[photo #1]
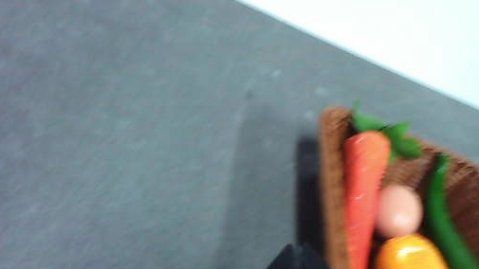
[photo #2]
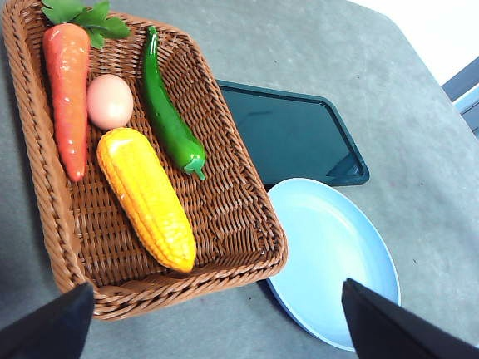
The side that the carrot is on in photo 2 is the left.
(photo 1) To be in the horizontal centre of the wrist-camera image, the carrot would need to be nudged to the left.
